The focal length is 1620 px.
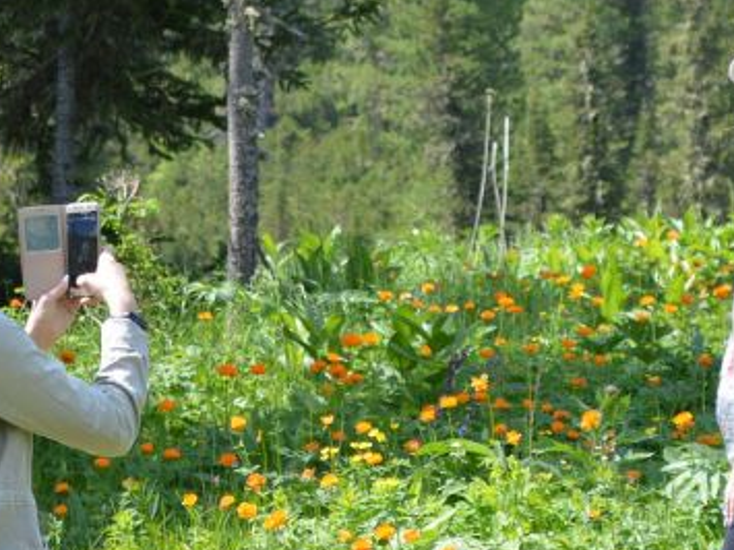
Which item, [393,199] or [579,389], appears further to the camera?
[393,199]

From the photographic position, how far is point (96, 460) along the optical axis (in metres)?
5.95

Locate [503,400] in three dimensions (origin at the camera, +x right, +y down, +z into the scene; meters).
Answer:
(0.49, 0.45, 5.78)

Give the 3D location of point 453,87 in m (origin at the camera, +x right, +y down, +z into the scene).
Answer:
(2.62, -5.65, 48.84)

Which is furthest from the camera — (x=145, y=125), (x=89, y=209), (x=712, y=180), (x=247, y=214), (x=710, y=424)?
(x=712, y=180)

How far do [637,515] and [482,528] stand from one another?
17.8 inches

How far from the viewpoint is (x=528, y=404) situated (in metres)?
5.68

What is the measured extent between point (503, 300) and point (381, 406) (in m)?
0.64

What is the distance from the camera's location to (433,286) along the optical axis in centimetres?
695

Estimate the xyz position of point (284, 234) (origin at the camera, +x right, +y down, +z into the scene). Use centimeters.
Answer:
(-290, -144, 5821)

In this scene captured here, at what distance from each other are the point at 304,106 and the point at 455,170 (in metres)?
21.9

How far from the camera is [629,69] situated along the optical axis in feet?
186

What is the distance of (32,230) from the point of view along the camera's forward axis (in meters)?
2.88

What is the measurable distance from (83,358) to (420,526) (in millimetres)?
3139

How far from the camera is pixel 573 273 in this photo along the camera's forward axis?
7.93 m

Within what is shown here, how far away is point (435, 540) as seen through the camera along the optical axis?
4.30 metres

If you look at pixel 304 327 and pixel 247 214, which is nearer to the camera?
pixel 304 327

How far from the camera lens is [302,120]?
69258mm

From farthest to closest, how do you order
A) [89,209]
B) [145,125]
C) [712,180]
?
1. [712,180]
2. [145,125]
3. [89,209]

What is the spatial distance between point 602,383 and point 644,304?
4.19 ft

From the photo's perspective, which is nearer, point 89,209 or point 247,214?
point 89,209

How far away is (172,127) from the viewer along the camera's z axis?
494 inches

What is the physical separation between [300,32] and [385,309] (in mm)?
5104
